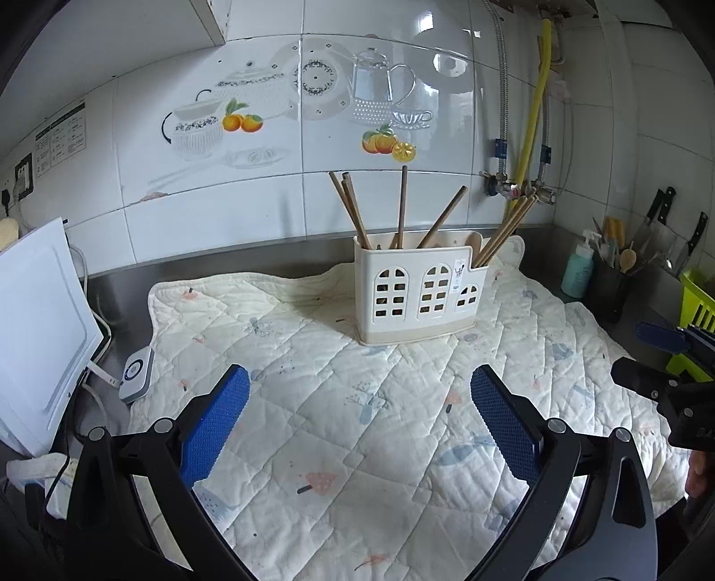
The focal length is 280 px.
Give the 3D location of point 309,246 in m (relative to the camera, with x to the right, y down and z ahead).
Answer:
(-0.084, -0.069, 0.445)

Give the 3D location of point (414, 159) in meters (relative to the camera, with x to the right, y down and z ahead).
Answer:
(0.098, -0.231, 0.447)

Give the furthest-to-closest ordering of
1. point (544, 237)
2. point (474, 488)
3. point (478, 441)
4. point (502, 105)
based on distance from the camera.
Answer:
point (544, 237)
point (502, 105)
point (478, 441)
point (474, 488)

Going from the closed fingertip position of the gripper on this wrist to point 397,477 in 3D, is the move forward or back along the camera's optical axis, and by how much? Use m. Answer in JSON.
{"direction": "forward", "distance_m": 0.080}

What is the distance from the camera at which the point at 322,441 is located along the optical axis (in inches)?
9.70

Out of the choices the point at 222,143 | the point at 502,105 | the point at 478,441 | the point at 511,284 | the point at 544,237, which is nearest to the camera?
the point at 478,441

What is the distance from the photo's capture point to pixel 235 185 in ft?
1.260

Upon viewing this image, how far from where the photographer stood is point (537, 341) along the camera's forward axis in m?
0.370

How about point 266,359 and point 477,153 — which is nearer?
point 266,359

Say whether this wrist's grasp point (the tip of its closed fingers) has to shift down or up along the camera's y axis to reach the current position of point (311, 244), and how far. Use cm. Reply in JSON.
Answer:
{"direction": "up", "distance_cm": 10.7}

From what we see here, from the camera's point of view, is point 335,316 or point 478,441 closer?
point 478,441

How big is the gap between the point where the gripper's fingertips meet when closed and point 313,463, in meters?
0.167

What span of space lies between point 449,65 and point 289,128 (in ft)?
1.062

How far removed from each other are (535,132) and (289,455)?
0.718 meters

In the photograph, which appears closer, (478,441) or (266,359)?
(478,441)

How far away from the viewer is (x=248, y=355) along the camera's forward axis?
355 mm

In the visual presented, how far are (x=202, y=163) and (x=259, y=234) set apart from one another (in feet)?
0.520

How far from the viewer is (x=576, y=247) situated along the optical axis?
48.5cm

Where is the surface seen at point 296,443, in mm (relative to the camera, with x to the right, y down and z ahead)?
(-64, 156, 242)

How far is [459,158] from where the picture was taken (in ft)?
1.530

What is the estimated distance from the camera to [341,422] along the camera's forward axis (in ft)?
0.882

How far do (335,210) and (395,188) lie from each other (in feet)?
0.376

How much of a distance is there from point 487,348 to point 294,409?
0.914ft

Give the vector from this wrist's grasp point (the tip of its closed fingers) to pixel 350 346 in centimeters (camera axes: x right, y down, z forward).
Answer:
(-1.3, 4.5, 25.1)

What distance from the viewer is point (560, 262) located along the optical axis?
59.3 cm

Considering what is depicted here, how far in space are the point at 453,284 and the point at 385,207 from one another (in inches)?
7.83

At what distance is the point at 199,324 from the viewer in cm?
40.6
